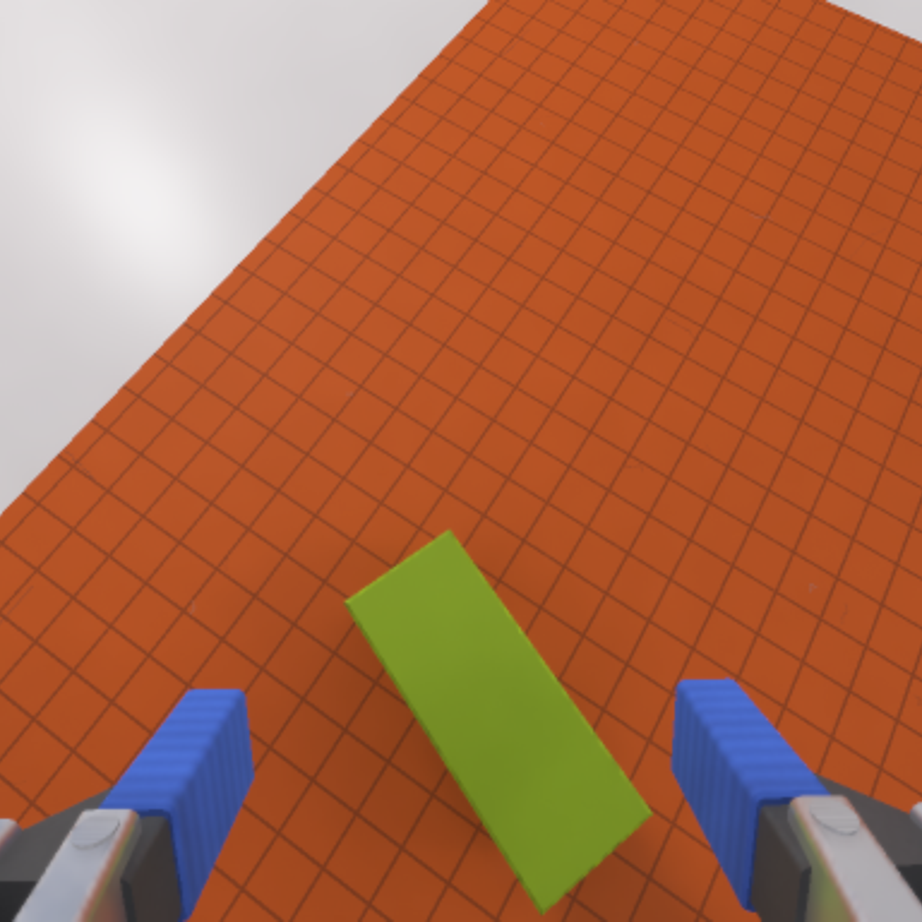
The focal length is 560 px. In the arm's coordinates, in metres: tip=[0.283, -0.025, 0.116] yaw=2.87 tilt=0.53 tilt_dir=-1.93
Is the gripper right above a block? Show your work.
Block: at (498, 719)
Where the gripper would land: (455, 715)
Offset right in the image ≈ 0.009 m
Offset up in the image ≈ -0.001 m
Image right, in the arm's axes = (cos(yaw), sin(yaw)) = (cos(2.87), sin(2.87)) = (-0.963, 0.268)
Image up, in the arm's axes = (-sin(yaw), cos(yaw)) = (-0.268, -0.963)
Move = offset right × image right + offset up × image up = 0.009 × (-0.963, 0.268) + (-0.001) × (-0.268, -0.963) = (-0.008, 0.003) m
Target = tip + move = (0.283, -0.025) + (-0.008, 0.003) = (0.275, -0.022) m
Length of the move = √((-0.008)² + 0.003²) = 0.009 m
Lined up (within 0.02 m)? 0.009 < 0.02, so yes
